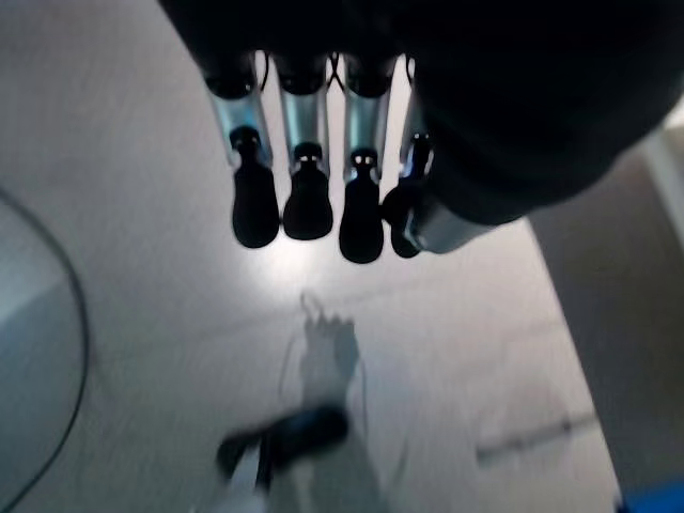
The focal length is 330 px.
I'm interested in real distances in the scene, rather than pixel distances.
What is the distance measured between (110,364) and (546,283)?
0.79m

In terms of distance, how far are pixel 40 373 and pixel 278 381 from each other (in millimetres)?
353

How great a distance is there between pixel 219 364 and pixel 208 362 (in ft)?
0.06

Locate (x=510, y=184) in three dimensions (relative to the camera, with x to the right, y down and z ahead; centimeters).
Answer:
(3.8, -2.1, 7.8)

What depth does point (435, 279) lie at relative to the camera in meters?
0.62

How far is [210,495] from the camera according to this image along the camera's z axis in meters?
0.49

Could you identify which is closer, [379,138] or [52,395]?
[379,138]

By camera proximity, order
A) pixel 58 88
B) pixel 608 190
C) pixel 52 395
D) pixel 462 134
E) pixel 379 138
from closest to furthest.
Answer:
pixel 462 134
pixel 379 138
pixel 52 395
pixel 58 88
pixel 608 190

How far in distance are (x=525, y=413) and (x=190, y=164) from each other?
29.53 inches

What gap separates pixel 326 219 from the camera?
0.423ft

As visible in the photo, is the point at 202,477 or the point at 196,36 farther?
the point at 202,477

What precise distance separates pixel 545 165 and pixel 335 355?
522mm

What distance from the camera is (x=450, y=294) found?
2.045 feet

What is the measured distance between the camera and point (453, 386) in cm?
59.0

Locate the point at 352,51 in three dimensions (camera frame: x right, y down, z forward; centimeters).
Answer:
(0.1, -5.1, 7.6)

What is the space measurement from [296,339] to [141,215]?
13.10 inches

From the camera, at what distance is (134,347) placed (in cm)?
52.2

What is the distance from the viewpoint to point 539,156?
6.9cm

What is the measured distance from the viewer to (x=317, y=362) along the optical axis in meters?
0.56

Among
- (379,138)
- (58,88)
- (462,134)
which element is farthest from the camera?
(58,88)

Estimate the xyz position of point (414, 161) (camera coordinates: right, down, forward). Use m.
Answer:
(0.026, -0.043, 0.126)

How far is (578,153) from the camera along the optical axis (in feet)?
0.22
